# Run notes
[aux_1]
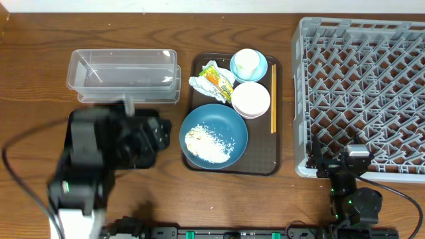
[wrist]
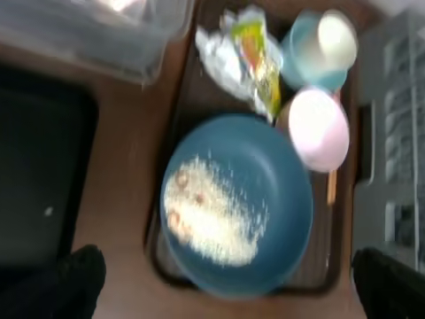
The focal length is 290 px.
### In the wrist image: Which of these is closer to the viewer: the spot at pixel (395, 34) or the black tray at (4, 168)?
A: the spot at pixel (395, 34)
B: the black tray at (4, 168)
B: the black tray at (4, 168)

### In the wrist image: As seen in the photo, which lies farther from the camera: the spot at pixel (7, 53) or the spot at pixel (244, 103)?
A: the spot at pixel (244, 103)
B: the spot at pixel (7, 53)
A: the spot at pixel (244, 103)

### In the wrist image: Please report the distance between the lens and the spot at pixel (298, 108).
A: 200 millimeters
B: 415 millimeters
B: 415 millimeters

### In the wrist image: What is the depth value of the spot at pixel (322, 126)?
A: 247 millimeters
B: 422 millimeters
B: 422 millimeters

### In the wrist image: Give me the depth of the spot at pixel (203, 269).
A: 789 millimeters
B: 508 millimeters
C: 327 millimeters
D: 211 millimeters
C: 327 millimeters

